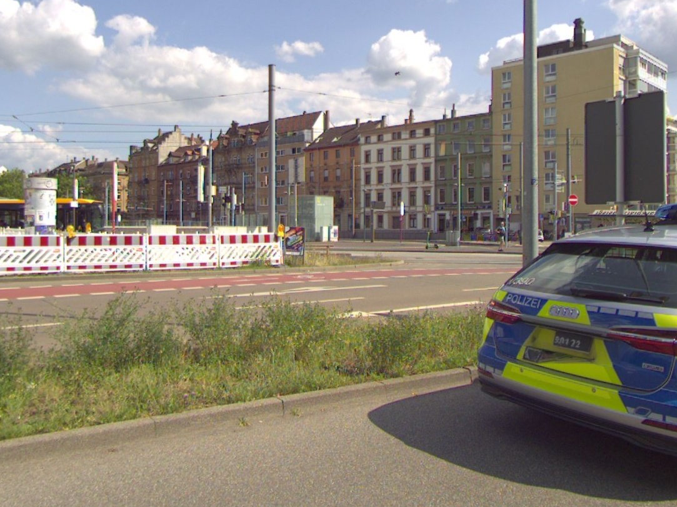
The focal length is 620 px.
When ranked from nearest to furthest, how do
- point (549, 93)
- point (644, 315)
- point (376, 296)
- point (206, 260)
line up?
1. point (644, 315)
2. point (376, 296)
3. point (206, 260)
4. point (549, 93)

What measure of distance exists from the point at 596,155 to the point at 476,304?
6.76 metres

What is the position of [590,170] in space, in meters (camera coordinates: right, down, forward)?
(3.98, -1.29, 10.22)

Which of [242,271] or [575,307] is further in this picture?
[242,271]

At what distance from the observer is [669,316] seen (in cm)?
353

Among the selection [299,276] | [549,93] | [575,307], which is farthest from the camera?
[549,93]

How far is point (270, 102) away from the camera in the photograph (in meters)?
22.5

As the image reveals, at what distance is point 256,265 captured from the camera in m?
18.3

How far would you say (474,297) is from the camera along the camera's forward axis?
14.1 feet

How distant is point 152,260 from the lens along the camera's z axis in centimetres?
1672

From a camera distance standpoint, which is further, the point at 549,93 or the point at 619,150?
the point at 549,93

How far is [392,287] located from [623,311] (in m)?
9.90

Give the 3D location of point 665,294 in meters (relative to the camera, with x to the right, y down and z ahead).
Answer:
(1.87, 0.22, 3.78)

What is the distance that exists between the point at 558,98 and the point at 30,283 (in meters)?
78.2

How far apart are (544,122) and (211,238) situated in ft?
238

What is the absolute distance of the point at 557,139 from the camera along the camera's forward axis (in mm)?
80882

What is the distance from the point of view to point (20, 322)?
8629mm

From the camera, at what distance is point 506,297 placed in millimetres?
4249

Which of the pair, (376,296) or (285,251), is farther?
(285,251)

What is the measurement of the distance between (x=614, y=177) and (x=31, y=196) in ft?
58.4

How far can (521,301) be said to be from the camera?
4137 millimetres

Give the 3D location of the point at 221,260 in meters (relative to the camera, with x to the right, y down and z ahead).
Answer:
(-3.49, 0.20, 18.04)

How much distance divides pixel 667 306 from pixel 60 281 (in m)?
12.9
